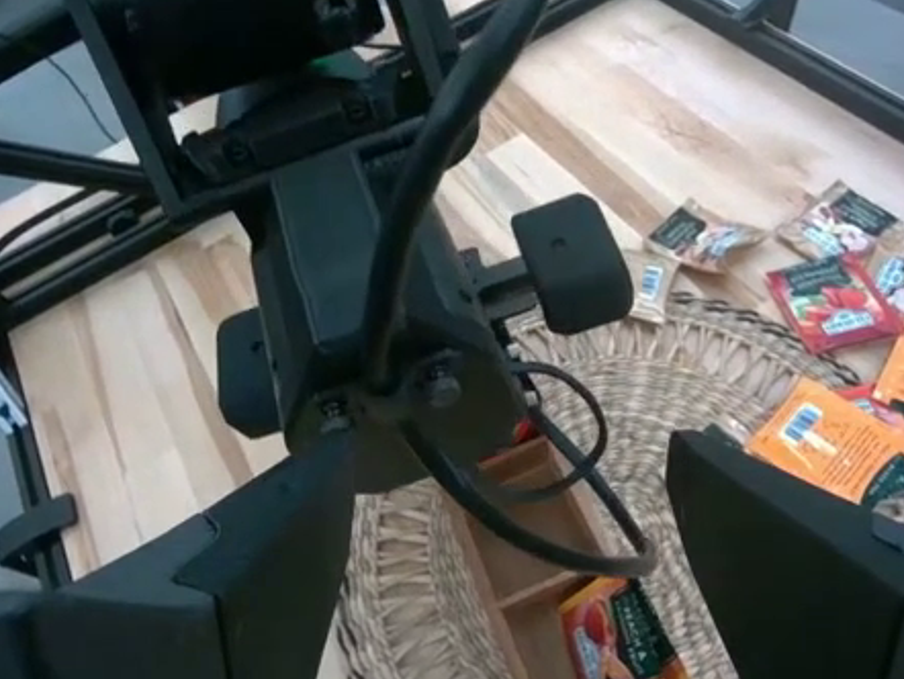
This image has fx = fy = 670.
**How far is the red strawberry sachet at x=839, y=313 from me, looking through this camera? Report lengths in centimeters. No need to be exact.**
About 46 cm.

**Not the length, the width: how wide is the red strawberry sachet at x=839, y=313? Report lengths in centimeters. No need to be exact.**
About 7 cm.

